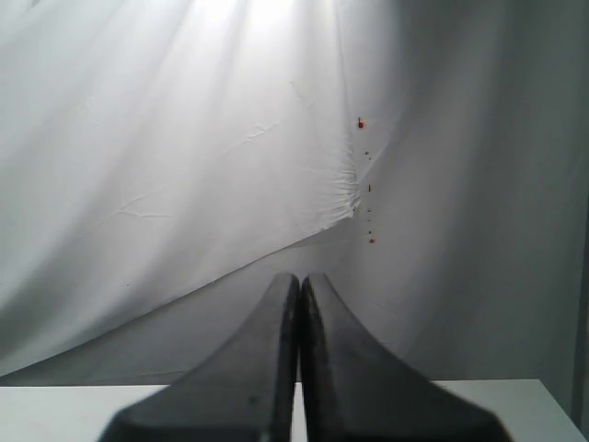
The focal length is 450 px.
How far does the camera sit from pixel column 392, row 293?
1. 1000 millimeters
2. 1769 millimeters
1

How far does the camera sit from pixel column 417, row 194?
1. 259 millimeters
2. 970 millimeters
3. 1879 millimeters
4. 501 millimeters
2

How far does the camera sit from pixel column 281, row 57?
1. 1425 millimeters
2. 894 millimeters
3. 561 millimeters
2

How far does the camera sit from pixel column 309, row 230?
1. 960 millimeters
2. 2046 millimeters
1

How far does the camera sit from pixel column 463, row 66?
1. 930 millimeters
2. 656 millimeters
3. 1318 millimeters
1

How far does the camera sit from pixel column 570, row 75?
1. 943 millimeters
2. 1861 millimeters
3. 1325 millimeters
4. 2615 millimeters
1

